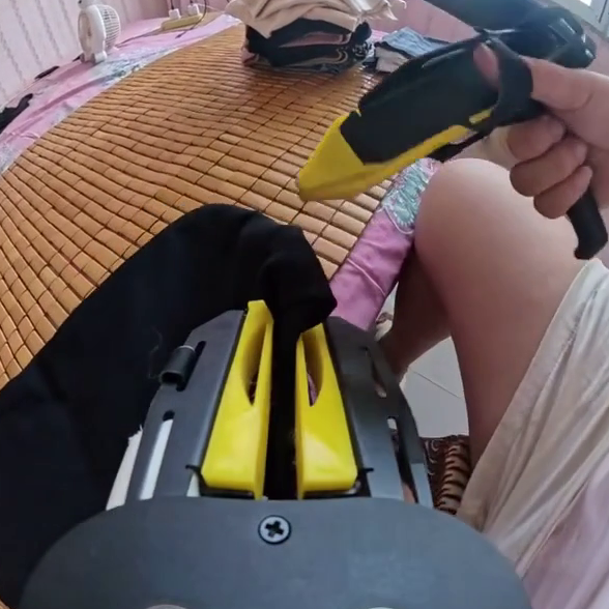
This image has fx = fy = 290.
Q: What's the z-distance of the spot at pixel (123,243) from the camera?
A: The spot at pixel (123,243) sits 423 mm from the camera.
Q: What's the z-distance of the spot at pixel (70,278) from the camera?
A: The spot at pixel (70,278) sits 394 mm from the camera.
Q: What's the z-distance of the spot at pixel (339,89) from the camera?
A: The spot at pixel (339,89) sits 640 mm from the camera.
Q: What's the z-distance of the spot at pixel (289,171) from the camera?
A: The spot at pixel (289,171) sits 486 mm from the camera.
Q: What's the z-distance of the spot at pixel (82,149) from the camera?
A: The spot at pixel (82,149) sits 558 mm from the camera.
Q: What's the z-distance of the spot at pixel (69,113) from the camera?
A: The spot at pixel (69,113) sits 671 mm from the camera.
